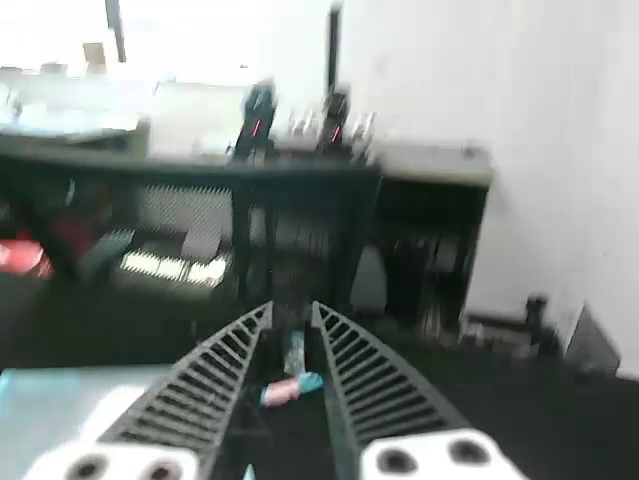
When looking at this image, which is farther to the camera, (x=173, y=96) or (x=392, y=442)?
(x=173, y=96)

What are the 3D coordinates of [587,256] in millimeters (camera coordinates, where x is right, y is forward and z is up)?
(645, 1072, -53)

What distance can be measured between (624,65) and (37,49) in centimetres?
196.6

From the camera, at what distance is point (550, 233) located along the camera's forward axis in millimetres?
1264

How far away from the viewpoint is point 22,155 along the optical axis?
20.90 inches

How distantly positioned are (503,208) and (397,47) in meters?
0.562

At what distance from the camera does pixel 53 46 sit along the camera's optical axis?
5.789ft

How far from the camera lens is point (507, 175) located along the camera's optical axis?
1288 millimetres

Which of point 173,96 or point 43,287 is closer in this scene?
point 43,287

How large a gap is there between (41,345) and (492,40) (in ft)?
4.109

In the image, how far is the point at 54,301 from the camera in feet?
1.856

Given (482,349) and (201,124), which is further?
(201,124)

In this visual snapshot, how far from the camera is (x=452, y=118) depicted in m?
1.352

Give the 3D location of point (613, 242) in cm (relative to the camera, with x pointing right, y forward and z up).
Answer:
(63.1, 95.8, -1.8)

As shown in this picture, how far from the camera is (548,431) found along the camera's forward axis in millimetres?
389

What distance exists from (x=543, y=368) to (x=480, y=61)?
3.401 feet

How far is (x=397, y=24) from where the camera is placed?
1.310m
